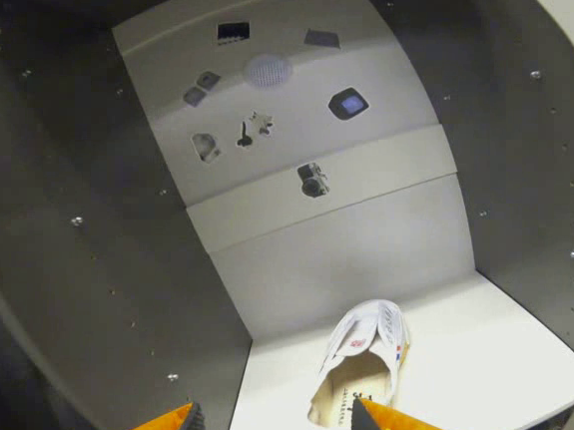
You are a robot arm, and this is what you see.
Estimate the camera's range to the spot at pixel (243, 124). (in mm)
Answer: about 393 millimetres
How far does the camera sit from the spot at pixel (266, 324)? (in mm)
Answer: about 429 millimetres
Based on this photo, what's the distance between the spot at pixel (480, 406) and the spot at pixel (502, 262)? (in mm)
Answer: about 198 millimetres
